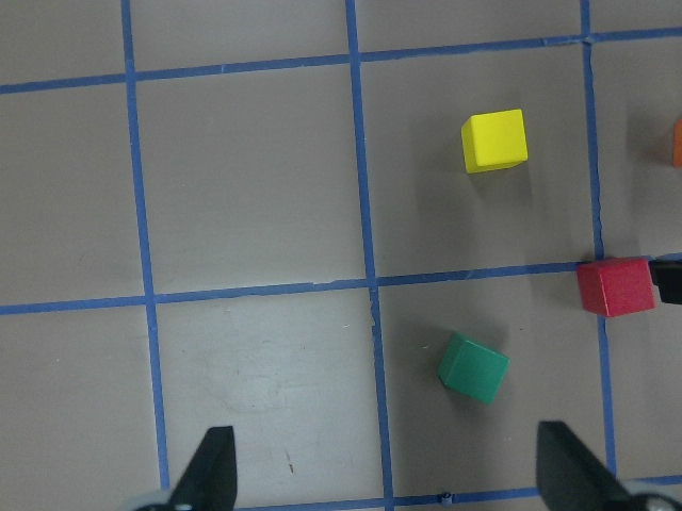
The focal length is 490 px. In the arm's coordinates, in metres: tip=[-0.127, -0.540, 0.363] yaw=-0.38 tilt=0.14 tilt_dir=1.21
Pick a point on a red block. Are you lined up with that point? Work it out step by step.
Red block: pixel (616, 287)
Going straight down, the gripper lands at: (360, 318)
Gap right in the image ~ 0.244 m
Gap up in the image ~ 0.030 m
Image right, in the arm's axes = (cos(yaw), sin(yaw)) = (cos(-0.38), sin(-0.38)) = (0.929, -0.371)
Image up, in the arm's axes = (-sin(yaw), cos(yaw)) = (0.371, 0.929)
Move = gap right * image right + gap up * image up = 0.244 * (0.929, -0.371) + 0.030 * (0.371, 0.929) = (0.238, -0.063) m
New position = tip + move = (-0.127, -0.540) + (0.238, -0.063) = (0.111, -0.603) m
Distance to move = sqrt(0.238**2 + (-0.063)**2) = 0.246 m
Lined up (within 0.02 m)? 0.246 >= 0.02, so no
